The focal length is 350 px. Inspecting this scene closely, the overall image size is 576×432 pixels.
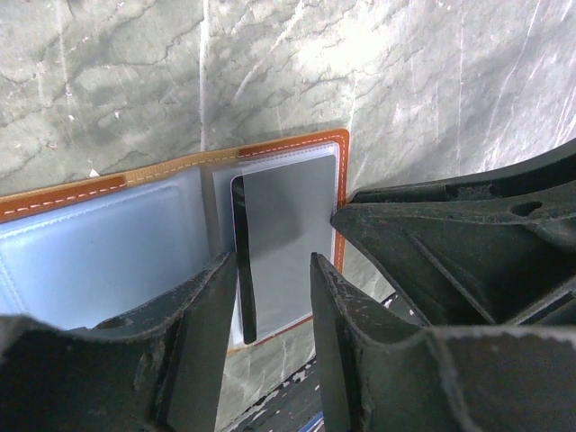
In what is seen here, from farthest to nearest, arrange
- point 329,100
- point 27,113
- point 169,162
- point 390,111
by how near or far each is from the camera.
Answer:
point 390,111 → point 329,100 → point 169,162 → point 27,113

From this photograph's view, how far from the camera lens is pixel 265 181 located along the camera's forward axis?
14.4 cm

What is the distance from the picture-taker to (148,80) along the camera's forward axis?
0.366 ft

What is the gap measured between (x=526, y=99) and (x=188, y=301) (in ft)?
0.966

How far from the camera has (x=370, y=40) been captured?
158mm

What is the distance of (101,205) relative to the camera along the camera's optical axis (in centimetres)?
11.3

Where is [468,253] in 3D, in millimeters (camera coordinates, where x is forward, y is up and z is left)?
(135, -13, -70)

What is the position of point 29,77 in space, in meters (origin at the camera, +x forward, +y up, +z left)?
(0.094, 0.038, 0.070)

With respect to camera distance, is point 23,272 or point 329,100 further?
point 329,100

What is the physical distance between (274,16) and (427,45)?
0.094m

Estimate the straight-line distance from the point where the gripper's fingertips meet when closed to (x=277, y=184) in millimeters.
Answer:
34

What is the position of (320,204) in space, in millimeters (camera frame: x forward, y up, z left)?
(168, 6, -16)

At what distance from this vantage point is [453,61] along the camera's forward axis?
0.198 metres

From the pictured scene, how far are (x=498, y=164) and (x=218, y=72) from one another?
0.248 m

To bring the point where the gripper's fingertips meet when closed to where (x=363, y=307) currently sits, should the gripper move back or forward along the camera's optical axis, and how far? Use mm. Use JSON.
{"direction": "back", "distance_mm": 62}

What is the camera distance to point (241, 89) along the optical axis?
0.430ft

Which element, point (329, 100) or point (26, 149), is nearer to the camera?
point (26, 149)

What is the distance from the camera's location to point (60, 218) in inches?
4.23

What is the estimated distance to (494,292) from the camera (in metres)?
0.133

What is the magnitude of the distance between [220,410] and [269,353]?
4.1cm

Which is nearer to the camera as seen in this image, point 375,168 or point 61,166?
point 61,166

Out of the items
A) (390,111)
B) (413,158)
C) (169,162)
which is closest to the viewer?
(169,162)

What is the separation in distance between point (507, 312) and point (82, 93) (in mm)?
162

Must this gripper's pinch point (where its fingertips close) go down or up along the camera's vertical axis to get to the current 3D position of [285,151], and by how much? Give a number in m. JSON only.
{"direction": "up", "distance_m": 0.047}

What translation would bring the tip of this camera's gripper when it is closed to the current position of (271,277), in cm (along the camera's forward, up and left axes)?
(1.5, -0.9, 0.9)

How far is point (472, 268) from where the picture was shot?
136 millimetres

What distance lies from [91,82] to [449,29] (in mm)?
177
